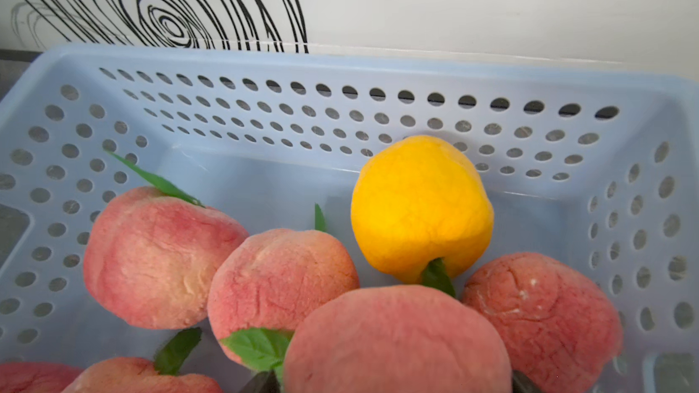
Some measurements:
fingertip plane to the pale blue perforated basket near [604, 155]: 3.0 inches.
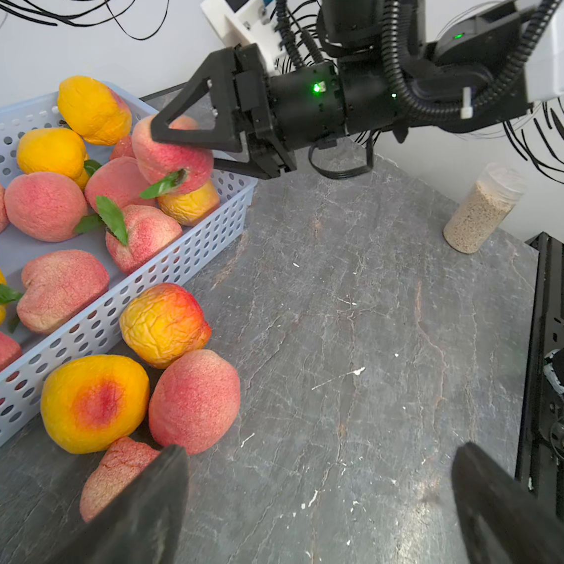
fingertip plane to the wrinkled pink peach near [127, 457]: 3.5 inches.
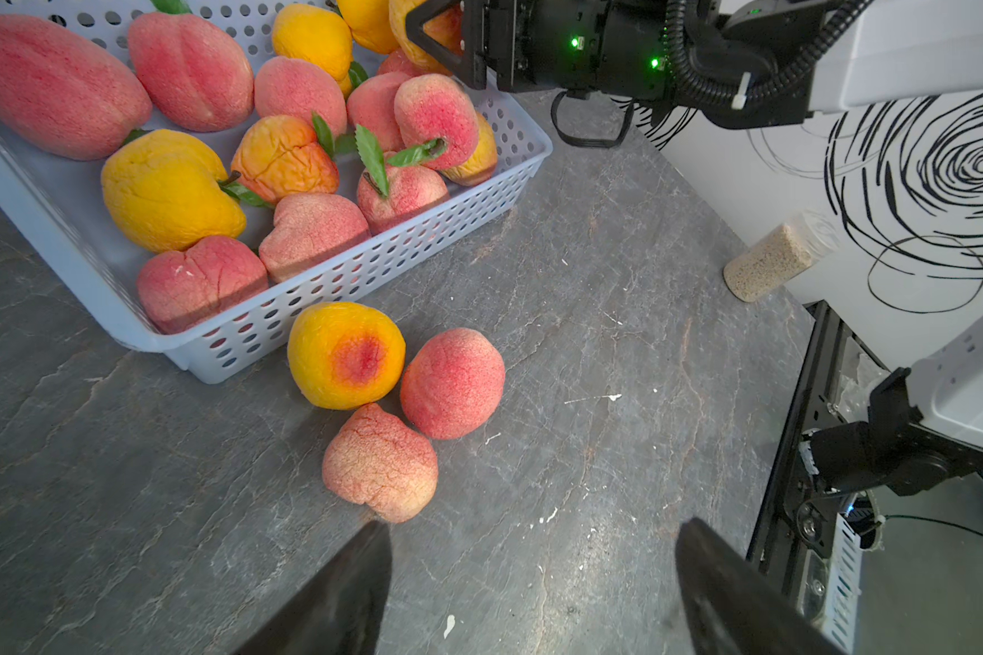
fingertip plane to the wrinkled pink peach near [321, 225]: 7.4 inches.
